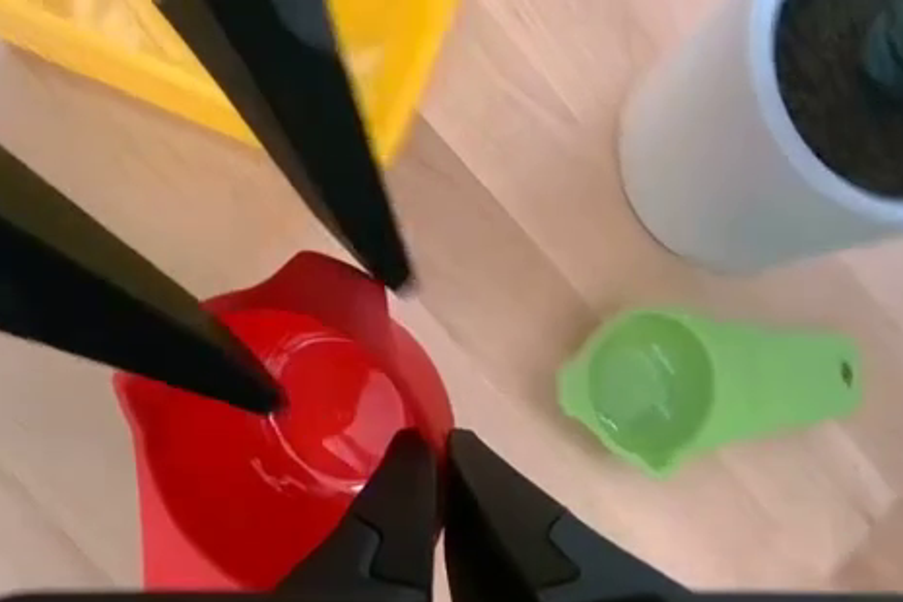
Prompt: Width of the green measuring cup near <684, 385> please.
Response: 1.9 inches

Prompt: How far away does the green measuring cup near <684, 385> sit from the point where this was shot?
Response: 8.8 inches

